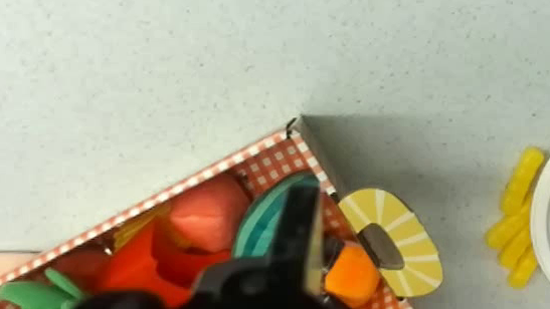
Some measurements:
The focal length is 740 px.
depth reading for the white plate at (544, 218) - 19.4 inches
camera distance difference point (19, 164) vs point (353, 214) - 5.5 inches
more distant: point (464, 195) or point (208, 171) - point (464, 195)
depth to point (474, 59) - 19.0 inches
